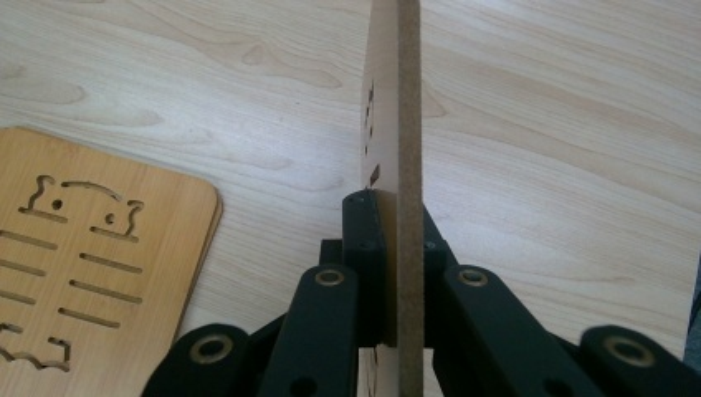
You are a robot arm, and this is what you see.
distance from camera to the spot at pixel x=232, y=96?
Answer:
8.7 inches
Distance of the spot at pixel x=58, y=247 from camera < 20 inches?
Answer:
yes
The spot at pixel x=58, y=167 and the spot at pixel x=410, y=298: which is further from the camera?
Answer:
the spot at pixel x=58, y=167
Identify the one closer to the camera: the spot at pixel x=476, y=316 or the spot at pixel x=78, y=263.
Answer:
the spot at pixel x=476, y=316
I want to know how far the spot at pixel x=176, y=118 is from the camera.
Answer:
8.5 inches
